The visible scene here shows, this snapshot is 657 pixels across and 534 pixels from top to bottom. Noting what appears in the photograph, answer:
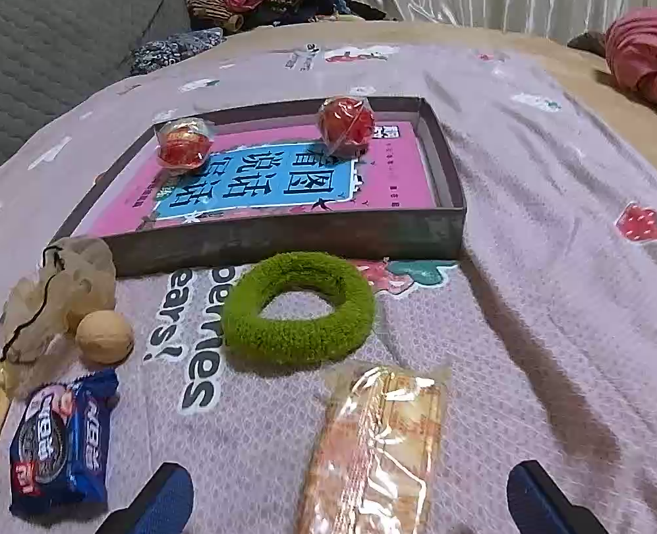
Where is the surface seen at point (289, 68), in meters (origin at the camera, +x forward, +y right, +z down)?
(0.643, -0.070, -0.348)

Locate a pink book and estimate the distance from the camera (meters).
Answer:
[258, 180], 0.339 meters

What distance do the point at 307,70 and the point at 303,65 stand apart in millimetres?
44

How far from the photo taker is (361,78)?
0.546 m

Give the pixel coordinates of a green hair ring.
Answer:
(304, 309)

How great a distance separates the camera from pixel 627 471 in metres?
0.115

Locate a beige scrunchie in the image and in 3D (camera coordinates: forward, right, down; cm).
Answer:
[53,293], at (18.7, -15.2, 0.6)

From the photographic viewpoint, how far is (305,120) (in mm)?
428

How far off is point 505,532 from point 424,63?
0.688 meters

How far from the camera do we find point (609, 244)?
23.4 cm

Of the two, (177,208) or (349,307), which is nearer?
(349,307)

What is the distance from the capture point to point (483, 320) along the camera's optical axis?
0.651ft

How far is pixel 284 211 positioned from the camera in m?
0.299

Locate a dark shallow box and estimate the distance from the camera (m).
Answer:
[449,219], 0.235 m

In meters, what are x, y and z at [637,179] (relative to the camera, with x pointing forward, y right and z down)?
(0.321, 0.308, -0.109)

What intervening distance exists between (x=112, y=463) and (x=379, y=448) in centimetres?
12.5

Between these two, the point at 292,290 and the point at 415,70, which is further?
the point at 415,70

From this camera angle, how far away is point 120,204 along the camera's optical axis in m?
0.351

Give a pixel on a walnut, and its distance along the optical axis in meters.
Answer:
(105,337), 0.195 meters

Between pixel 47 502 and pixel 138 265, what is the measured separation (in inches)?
6.90

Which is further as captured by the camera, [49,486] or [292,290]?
[292,290]

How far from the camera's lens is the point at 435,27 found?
1194 millimetres
